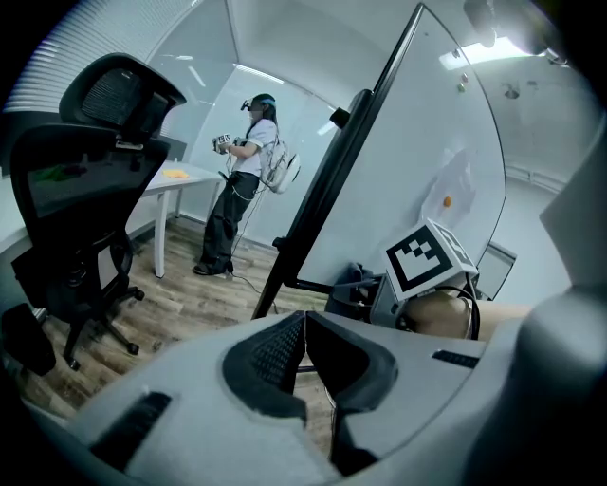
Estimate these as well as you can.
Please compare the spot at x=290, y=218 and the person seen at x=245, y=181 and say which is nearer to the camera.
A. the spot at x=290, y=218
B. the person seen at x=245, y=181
B
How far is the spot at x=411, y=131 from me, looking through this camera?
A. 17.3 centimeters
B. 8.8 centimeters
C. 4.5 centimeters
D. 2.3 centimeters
A
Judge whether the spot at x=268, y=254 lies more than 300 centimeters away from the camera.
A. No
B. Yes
A
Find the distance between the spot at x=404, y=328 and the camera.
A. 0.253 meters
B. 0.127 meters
B
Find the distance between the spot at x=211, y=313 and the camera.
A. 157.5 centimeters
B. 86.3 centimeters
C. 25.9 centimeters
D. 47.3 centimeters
B
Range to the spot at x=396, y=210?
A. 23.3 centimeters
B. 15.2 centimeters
A
